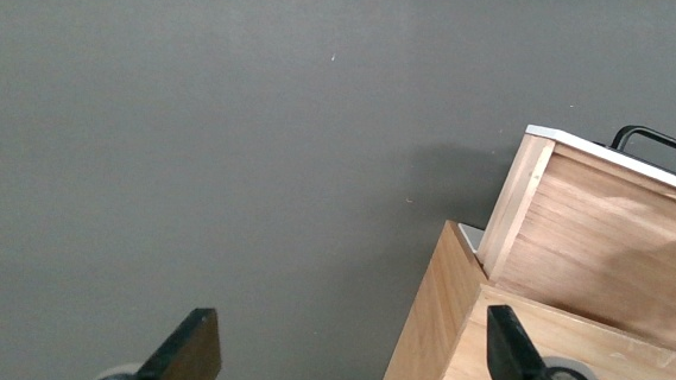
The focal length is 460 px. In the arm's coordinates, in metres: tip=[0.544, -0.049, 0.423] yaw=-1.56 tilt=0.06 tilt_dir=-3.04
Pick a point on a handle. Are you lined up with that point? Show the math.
Handle: at (626, 131)
Where the gripper would land: (374, 163)
Gap right in the picture ≈ 0.247 m
Gap up in the picture ≈ 0.047 m
Picture right, in the arm's axes = (cos(yaw), sin(yaw)) = (cos(-1.56), sin(-1.56)) = (0.011, -1.000)
Picture up, in the arm's axes = (-sin(yaw), cos(yaw)) = (1.000, 0.011)
Move = gap right × picture right + gap up × picture up = 0.247 × (0.011, -1.000) + 0.047 × (1.000, 0.011) = (0.050, -0.246) m
Target = tip + move = (0.544, -0.049) + (0.050, -0.246) = (0.594, -0.295) m
Length of the move = √(0.050² + (-0.246)²) = 0.251 m
Lined up (within 0.02 m)? 0.251 ≥ 0.02, so no
